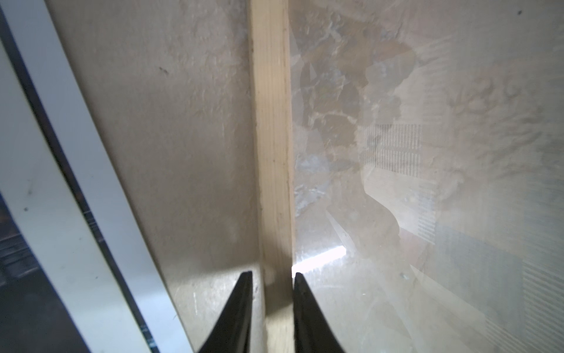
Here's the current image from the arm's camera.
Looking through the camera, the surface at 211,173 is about 10.3 cm away.
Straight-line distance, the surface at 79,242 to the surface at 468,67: 23.3 cm.
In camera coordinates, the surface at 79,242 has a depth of 9.6 cm.
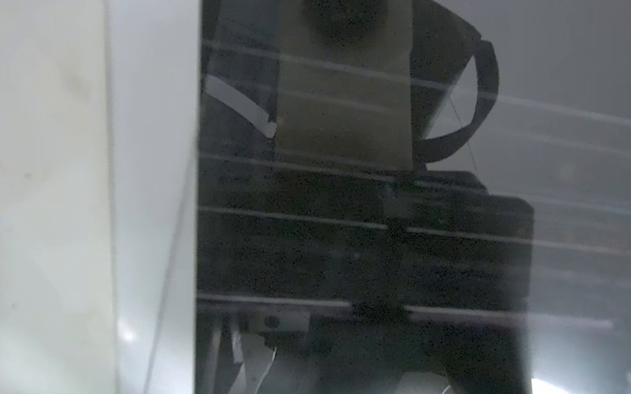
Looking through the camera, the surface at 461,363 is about 7.9 cm away.
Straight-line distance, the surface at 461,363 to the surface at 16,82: 7.8 cm.
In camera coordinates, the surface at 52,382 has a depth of 8.4 cm.
